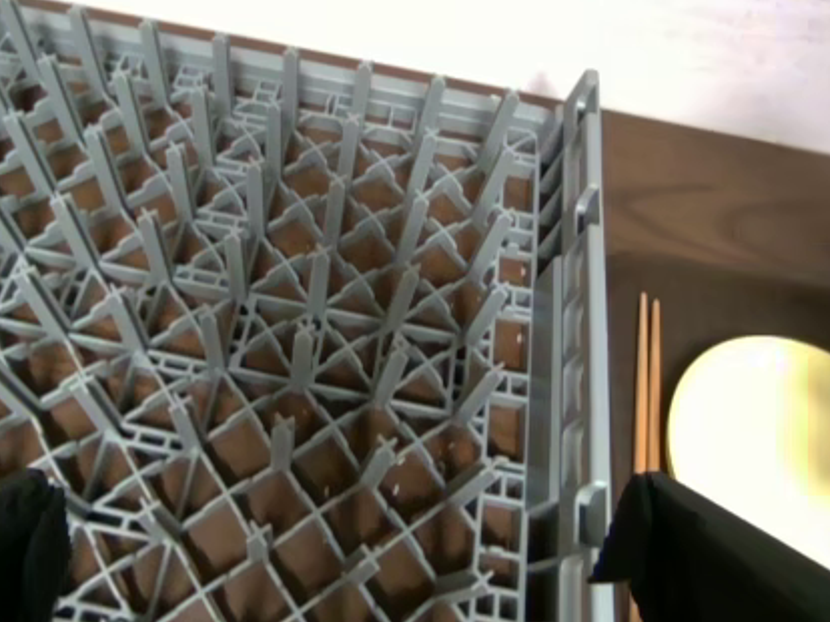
> Determine whether the grey dish rack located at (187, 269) is within 20 centimeters of the end-effector fingertips.
no
